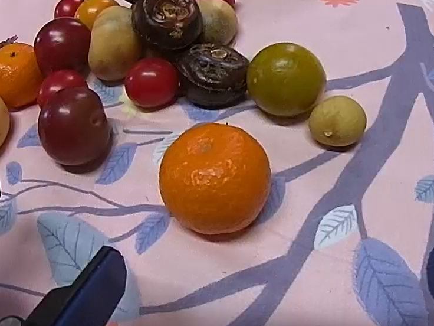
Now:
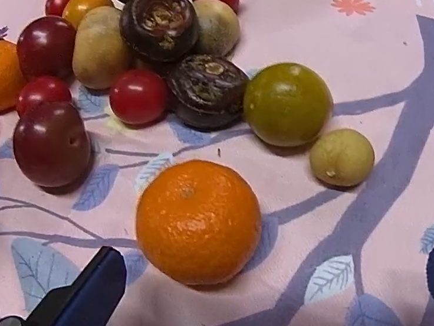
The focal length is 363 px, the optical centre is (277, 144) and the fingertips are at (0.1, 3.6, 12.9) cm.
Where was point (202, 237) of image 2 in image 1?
[222, 181]
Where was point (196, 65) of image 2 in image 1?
[202, 51]
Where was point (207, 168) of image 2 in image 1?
[220, 128]
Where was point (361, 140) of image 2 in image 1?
[353, 105]
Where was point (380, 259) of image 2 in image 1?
[379, 207]
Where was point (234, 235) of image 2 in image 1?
[249, 179]
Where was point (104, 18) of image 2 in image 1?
[117, 15]
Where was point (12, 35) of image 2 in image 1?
[26, 38]
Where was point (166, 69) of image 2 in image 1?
[176, 57]
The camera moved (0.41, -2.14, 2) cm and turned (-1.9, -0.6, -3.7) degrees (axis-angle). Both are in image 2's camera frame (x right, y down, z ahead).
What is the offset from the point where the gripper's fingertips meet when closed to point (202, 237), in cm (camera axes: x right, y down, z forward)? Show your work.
Same point in image 1: (222, 181)
Lens distortion: small
Without the rotation = (222, 181) rotated by (1.9, 0.6, 3.7) degrees = (224, 165)
Parallax in y = 165 - 237 = -72 px
Pixels from centre = 165 - 144 = 21 px
Depth = (focal length * move down - pixels from centre * move ahead) / parallax = (363 * (-2.14) - 21 * 2) / (-72) = (-776.82 - 42) / (-72) = -818.82 / (-72) = 11.4 cm
Right of the camera = (x - centre x) * depth / focal length = (202 - 277) * 11.4 / 363 = -2.4 cm
Down from the camera = (y - centre y) * depth / focal length = (237 - 144) * 11.4 / 363 = 2.9 cm
Offset = (right, down, depth) - fingertips = (-2.4, 2.9, 11.4) - (0.1, 3.6, 12.9) = (-2.5, -0.7, -1.5) cm
Is that point where the fingertips would close? maybe
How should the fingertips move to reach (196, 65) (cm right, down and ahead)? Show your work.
Same point in image 1: (202, 51)
Lens distortion: small
Without the rotation = (202, 51) rotated by (1.9, 0.6, 3.7) degrees = (212, 34)
Parallax in y = 34 - 65 = -31 px
Pixels from centre = 34 - 144 = -110 px
Depth = (focal length * move down - pixels from centre * move ahead) / parallax = (363 * (-2.14) - (-110) * 2) / (-31) = (-776.82 - (-220)) / (-31) = -556.82 / (-31) = 18.0 cm
Right of the camera: about -4.2 cm
Down from the camera: about -4.1 cm
Offset = (right, down, depth) - fingertips = (-4.2, -4.1, 18.0) - (0.1, 3.6, 12.9) = (-4.3, -7.7, 5.1) cm
Is that point where the fingertips would close? no
